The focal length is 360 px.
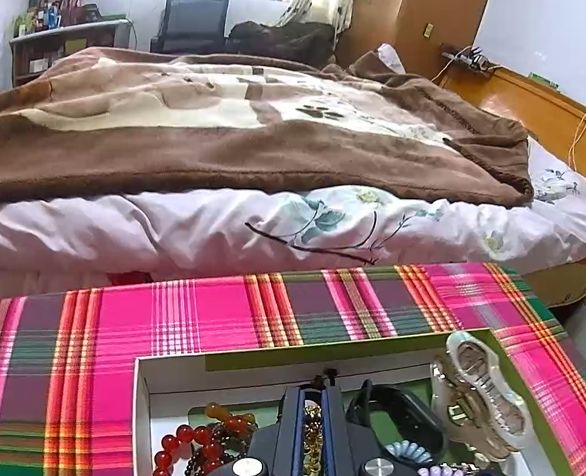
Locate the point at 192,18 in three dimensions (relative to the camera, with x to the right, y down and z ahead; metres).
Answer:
(-0.683, -1.517, 2.021)

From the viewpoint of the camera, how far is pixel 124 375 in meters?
0.188

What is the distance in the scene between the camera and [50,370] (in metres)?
0.177

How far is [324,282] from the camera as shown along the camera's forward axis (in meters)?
0.291

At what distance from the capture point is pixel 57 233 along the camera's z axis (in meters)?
0.372

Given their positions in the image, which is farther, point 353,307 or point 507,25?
point 507,25

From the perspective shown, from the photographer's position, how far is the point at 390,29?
175.3 cm

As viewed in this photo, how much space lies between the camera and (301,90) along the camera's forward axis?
118.0 cm

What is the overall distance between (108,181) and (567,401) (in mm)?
582

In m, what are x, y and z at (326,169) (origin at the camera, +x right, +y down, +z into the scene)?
(0.055, -0.115, 0.591)

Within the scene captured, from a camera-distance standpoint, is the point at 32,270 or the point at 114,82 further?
the point at 114,82

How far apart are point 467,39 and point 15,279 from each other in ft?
7.810

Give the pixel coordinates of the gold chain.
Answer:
(314,441)

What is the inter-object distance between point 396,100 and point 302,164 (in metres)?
1.090

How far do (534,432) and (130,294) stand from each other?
30.4 centimetres

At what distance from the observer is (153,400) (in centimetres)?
17.7

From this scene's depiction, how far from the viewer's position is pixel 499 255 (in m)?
0.606

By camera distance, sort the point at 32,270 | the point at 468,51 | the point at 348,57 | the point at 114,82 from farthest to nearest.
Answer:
the point at 348,57, the point at 468,51, the point at 114,82, the point at 32,270
